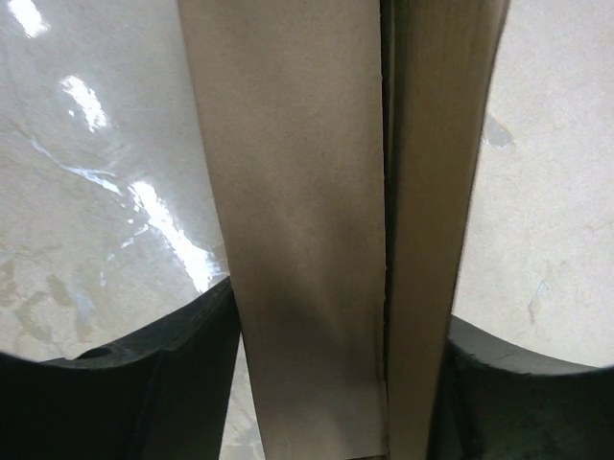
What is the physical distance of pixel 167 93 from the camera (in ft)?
0.620

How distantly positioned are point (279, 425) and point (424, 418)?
5.9cm

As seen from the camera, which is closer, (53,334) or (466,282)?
(53,334)

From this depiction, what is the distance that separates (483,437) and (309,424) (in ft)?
0.256

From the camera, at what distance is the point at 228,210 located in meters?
0.101

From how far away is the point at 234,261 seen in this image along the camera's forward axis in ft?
0.351

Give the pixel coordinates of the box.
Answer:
[317,220]

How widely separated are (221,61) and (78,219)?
0.497 ft

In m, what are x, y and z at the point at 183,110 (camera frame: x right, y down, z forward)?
(-0.067, -0.064, 0.192)

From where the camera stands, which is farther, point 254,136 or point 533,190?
point 533,190

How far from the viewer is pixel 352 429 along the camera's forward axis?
130mm

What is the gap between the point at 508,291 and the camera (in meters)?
0.258

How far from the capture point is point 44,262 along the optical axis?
0.648 ft

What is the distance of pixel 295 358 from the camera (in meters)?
0.119

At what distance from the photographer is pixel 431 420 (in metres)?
0.085

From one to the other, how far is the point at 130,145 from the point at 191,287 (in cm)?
8.3

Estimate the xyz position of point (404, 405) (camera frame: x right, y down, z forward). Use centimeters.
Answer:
(2.6, 4.9, 10.9)

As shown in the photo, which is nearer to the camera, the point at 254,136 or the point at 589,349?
the point at 254,136
